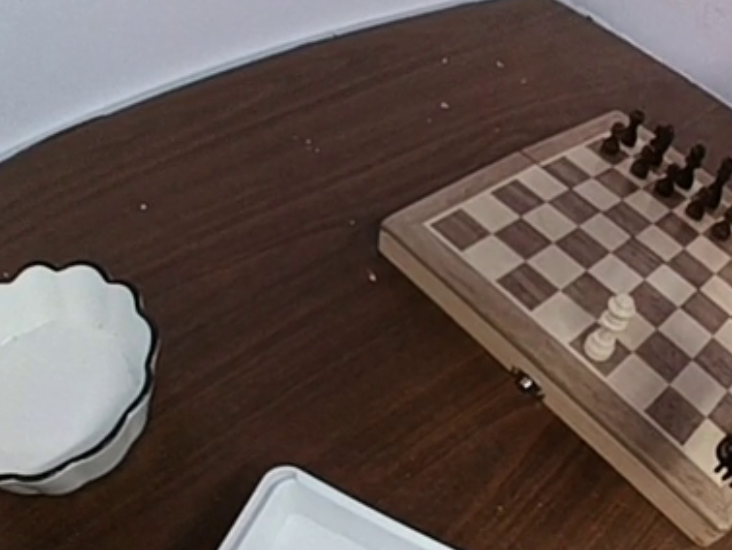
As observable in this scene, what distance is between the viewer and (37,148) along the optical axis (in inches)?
19.86

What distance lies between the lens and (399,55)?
0.639 meters

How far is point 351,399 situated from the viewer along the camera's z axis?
1.204 ft

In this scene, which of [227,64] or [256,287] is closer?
[256,287]

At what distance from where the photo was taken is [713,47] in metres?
0.700

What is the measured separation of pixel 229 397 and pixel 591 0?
0.753m

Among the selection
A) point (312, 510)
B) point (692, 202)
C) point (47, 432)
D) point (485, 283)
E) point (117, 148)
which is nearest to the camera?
point (312, 510)

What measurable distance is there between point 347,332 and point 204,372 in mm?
90

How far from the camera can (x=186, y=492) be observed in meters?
0.321

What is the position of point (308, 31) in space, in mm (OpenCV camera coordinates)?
(-66, -260, 671)

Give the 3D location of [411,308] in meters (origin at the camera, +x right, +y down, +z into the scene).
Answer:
(0.029, 0.022, 0.415)

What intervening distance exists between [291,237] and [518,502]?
0.232 m

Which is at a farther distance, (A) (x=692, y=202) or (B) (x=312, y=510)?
(A) (x=692, y=202)

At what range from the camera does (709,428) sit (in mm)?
337

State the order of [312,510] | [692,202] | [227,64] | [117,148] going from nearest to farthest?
[312,510]
[692,202]
[117,148]
[227,64]

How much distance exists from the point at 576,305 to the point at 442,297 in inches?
3.34

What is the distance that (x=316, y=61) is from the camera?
61.7cm

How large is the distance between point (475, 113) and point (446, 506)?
372 millimetres

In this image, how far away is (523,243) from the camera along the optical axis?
42.9cm

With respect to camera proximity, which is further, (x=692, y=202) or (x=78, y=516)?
(x=692, y=202)

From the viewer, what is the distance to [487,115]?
0.578 meters

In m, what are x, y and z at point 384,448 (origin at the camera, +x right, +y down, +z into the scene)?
(0.009, 0.094, 0.347)

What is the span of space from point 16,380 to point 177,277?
0.124 m
